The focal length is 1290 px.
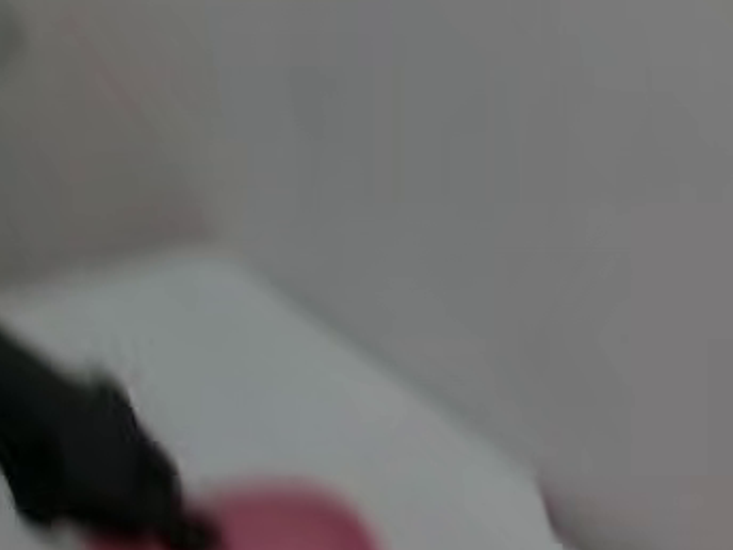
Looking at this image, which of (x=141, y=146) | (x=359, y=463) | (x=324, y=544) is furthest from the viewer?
(x=141, y=146)

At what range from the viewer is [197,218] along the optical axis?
37.52 inches

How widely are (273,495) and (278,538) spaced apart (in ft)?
0.056

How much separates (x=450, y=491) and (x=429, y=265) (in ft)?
0.410

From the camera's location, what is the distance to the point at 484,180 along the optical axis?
64.4cm

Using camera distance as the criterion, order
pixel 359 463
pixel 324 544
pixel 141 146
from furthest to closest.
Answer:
1. pixel 141 146
2. pixel 359 463
3. pixel 324 544

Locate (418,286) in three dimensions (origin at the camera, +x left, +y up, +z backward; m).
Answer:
(-0.030, -0.007, -0.731)

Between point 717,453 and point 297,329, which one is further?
point 297,329

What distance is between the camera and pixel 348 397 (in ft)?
2.526

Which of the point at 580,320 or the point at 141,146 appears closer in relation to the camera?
the point at 580,320

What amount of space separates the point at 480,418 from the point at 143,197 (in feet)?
1.363

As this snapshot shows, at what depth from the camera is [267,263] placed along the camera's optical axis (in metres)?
0.882

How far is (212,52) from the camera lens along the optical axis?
2.806ft

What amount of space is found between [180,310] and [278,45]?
8.07 inches

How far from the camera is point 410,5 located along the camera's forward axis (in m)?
0.654

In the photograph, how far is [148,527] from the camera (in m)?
0.490

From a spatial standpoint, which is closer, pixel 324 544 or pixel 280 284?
pixel 324 544

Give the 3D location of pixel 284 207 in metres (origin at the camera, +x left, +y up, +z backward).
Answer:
(0.053, 0.044, -0.836)

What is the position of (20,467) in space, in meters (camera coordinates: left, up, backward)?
(0.127, -0.071, -0.472)

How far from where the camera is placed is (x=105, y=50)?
3.278 feet

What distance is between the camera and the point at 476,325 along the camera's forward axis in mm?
693

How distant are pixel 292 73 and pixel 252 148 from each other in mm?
86

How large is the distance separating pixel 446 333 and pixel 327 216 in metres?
0.122
